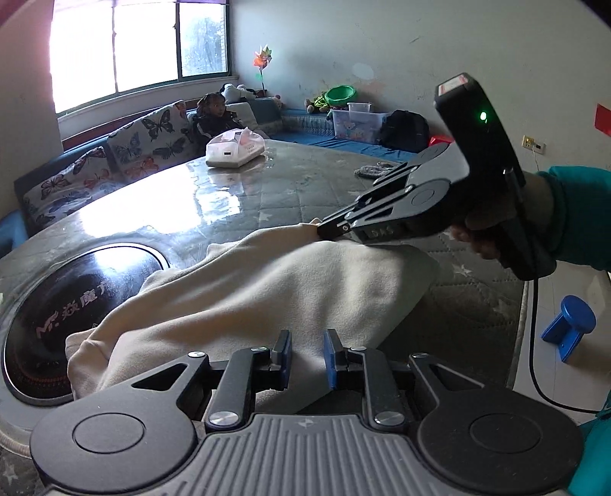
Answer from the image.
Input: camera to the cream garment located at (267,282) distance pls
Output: Roughly 20.5 cm from the viewpoint.
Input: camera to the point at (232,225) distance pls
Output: Roughly 33.2 cm from the viewpoint.
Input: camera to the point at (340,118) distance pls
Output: Roughly 194.5 cm from the viewpoint.
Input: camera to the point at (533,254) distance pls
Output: Roughly 16.9 cm from the viewpoint.
